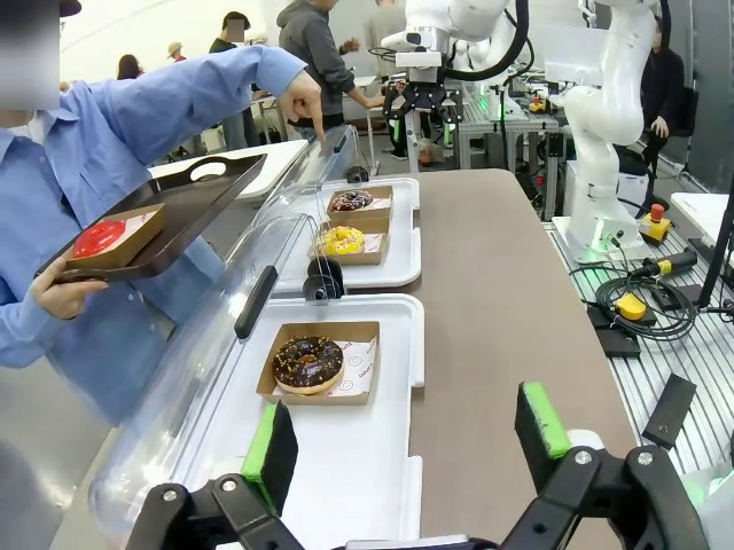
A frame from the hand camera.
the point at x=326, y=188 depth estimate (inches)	40.9
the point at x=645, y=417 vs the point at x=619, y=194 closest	point at x=645, y=417
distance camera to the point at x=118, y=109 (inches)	22.8
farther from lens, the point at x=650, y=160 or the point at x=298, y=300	point at x=650, y=160
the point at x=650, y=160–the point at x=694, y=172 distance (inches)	61.5
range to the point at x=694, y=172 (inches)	115.1
